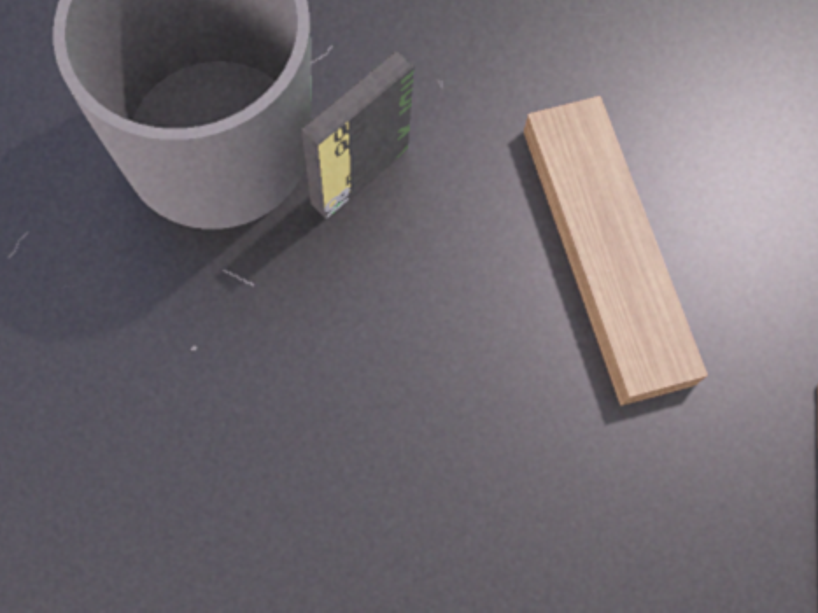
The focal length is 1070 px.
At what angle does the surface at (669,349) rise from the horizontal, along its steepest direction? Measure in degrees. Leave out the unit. 0
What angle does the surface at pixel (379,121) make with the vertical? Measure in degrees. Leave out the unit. 0
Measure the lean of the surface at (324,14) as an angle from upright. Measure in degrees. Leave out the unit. 90
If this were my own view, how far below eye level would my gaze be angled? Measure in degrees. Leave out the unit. 72
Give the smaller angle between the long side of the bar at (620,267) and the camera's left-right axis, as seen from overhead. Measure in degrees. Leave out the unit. 74
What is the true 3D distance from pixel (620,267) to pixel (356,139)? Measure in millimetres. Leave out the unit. 114
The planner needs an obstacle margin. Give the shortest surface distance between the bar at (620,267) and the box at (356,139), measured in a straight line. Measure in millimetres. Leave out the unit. 49
